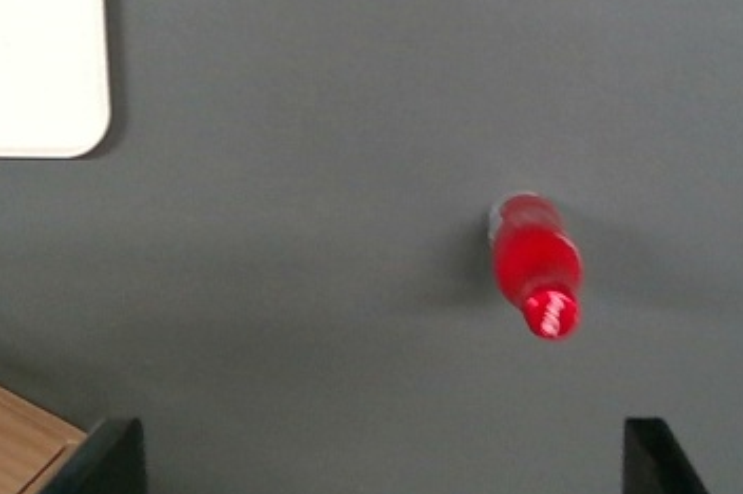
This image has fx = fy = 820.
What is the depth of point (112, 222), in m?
0.606
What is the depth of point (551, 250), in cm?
47.1
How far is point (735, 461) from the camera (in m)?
0.624
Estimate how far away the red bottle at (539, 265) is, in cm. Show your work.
Real size: about 5.1 cm
Endpoints: (499, 286), (574, 248)
Size in pixels = sqrt((574 - 499)^2 + (286 - 248)^2) = 84 px
Depth = focal length * real size / size in pixels = 820 * 5.1 / 84 = 49.8 cm
